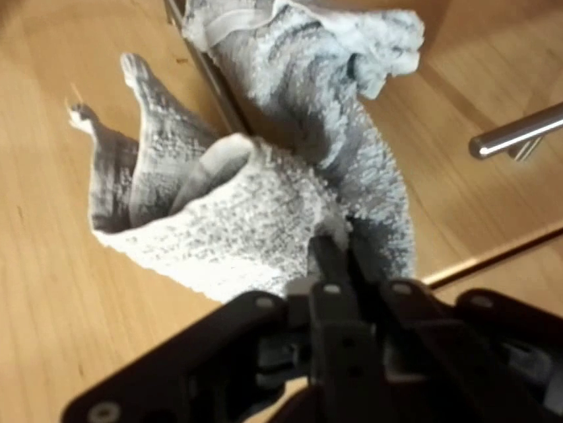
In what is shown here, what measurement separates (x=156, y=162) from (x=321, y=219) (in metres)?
0.066

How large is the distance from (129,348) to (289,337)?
4.71 inches

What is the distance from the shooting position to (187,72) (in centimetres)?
29.2

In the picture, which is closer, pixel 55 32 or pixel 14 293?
pixel 14 293

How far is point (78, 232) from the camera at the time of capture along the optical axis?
24.0cm

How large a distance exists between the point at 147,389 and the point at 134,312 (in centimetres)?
14.0

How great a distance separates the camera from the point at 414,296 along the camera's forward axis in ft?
0.416

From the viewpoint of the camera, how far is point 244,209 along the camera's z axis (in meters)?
0.163

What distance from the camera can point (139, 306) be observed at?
0.729 ft

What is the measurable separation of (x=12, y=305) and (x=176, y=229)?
0.370ft

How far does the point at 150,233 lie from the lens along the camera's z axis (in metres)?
0.168

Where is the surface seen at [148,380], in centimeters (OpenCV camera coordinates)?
(-2.5, 3.2, 9.1)

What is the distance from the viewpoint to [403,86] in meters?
0.286

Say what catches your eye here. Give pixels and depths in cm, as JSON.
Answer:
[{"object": "grey rag", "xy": [259, 229], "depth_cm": 16.6}]

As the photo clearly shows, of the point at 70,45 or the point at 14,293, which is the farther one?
the point at 70,45

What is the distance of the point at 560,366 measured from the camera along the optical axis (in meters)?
0.107

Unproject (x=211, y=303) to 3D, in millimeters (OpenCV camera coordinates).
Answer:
(-33, 43, 224)

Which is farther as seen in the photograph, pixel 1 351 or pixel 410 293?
pixel 1 351
